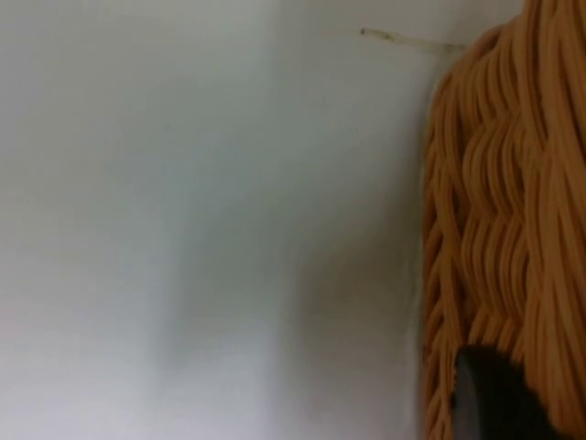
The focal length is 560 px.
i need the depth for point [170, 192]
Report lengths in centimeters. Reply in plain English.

The range from the camera to point [170, 192] is 13.2 centimeters.

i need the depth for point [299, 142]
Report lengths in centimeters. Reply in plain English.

The range from the camera to point [299, 142] is 14.5 centimeters.

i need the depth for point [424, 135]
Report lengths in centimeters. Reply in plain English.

The range from the camera to point [424, 135] is 15.7 centimeters.

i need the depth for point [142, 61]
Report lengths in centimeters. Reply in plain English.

The range from the camera to point [142, 61] is 12.5 centimeters.

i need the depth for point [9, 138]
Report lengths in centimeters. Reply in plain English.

The range from the camera to point [9, 138] is 11.5 centimeters.

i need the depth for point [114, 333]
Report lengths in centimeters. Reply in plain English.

The range from the camera to point [114, 333] is 13.1 centimeters.

